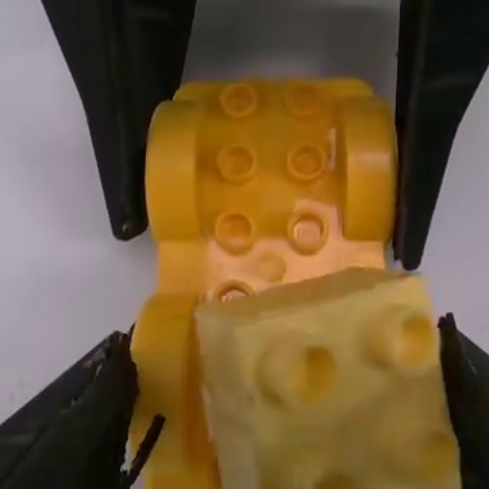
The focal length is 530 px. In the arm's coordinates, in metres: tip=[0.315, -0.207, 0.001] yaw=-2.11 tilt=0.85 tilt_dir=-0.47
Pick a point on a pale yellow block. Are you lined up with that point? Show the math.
Pale yellow block: pixel (327, 397)
Going straight down, the gripper lands at: (273, 362)
Offset right in the image: about 0.009 m
Offset up in the image: about -0.005 m
Image right, in the arm's axes = (cos(yaw), sin(yaw)) = (cos(-2.11), sin(-2.11)) = (-0.513, -0.858)
Image up, in the arm's axes = (-sin(yaw), cos(yaw)) = (0.858, -0.513)
Move = offset right * image right + offset up * image up = 0.009 * (-0.513, -0.858) + (-0.005) * (0.858, -0.513) = (-0.009, -0.005) m
Goal = tip + move = (0.315, -0.207) + (-0.009, -0.005) = (0.306, -0.212) m
Distance to move = sqrt((-0.009)^2 + (-0.005)^2) = 0.010 m
Lined up (within 0.02 m)? 0.010 < 0.02, so yes
